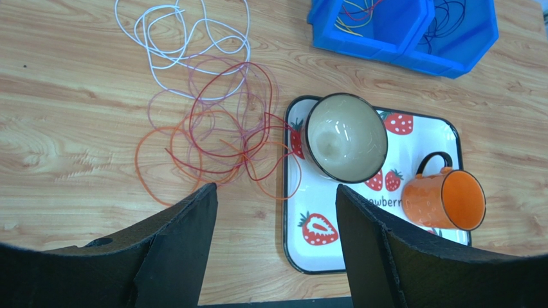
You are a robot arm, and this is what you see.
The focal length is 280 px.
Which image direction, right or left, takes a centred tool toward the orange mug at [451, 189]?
right
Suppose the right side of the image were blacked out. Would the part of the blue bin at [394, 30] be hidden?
yes
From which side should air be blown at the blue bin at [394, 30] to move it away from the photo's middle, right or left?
left
